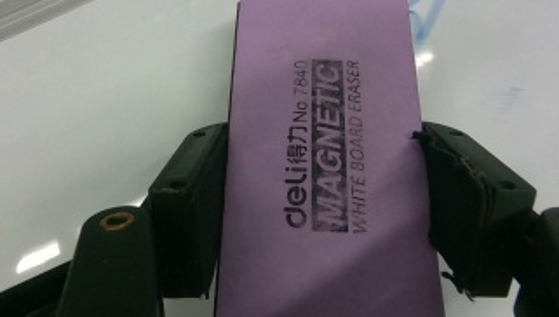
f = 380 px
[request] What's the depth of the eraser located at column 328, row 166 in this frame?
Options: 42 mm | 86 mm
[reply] 86 mm
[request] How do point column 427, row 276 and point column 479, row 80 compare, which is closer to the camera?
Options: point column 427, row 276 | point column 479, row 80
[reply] point column 427, row 276
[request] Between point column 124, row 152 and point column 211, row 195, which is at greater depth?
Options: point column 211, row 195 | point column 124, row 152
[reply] point column 124, row 152
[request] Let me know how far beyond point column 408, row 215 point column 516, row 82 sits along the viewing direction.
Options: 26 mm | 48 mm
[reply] 48 mm
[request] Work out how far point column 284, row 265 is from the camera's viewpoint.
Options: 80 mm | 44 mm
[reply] 80 mm
